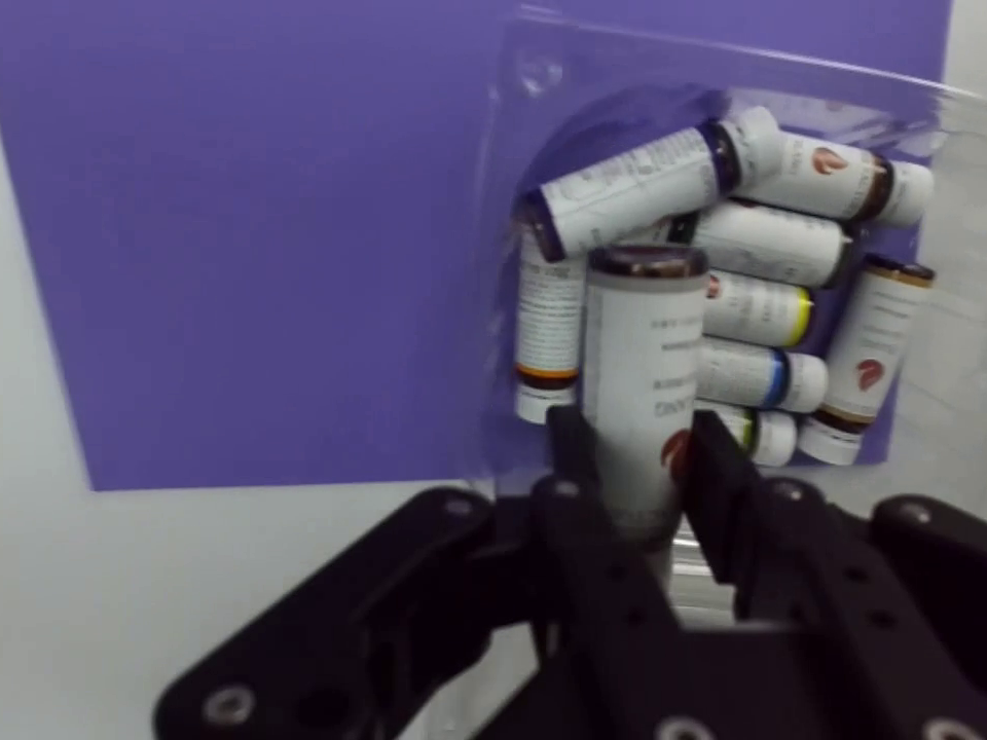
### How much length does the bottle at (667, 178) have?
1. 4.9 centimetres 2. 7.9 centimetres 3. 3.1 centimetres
2. 7.9 centimetres

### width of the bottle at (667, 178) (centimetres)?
2.2 centimetres

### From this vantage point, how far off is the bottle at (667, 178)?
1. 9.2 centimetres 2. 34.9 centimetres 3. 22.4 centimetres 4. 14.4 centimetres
3. 22.4 centimetres

